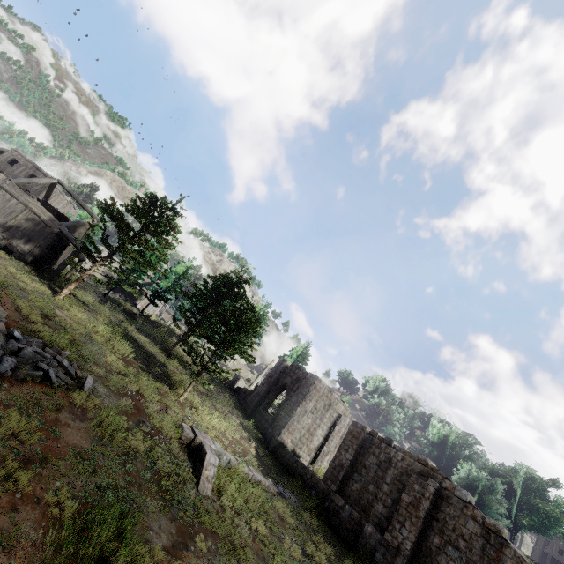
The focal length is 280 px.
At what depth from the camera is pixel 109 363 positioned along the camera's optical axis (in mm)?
15188

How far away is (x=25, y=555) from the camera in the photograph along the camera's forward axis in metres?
5.34

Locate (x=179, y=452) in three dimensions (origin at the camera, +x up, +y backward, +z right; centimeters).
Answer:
(-733, -1212, -441)

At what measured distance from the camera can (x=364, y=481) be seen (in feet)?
55.4

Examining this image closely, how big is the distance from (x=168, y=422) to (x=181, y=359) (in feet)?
46.2

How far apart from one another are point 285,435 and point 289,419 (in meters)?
1.28

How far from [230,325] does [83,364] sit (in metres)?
8.09

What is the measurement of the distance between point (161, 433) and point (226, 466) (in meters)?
4.06

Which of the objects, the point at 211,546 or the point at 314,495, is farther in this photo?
the point at 314,495

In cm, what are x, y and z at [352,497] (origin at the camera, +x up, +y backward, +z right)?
(-1275, -1669, 420)

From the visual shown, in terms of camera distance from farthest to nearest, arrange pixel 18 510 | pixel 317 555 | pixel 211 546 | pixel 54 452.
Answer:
pixel 317 555 → pixel 211 546 → pixel 54 452 → pixel 18 510

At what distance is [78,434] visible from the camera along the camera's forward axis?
8.76 metres

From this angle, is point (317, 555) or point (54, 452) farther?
point (317, 555)

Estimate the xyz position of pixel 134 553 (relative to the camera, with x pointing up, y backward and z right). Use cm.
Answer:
(-646, -670, -351)

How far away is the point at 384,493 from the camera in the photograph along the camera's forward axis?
1573 centimetres

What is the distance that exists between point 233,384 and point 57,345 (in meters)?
20.6

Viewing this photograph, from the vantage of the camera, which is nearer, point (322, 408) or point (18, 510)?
point (18, 510)

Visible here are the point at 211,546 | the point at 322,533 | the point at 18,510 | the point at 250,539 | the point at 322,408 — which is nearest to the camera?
the point at 18,510

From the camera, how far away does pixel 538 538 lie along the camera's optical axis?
54281mm

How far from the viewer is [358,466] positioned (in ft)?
58.2

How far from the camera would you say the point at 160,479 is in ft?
32.3

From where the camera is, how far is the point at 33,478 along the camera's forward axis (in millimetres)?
6645

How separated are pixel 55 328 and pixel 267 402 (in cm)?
1801
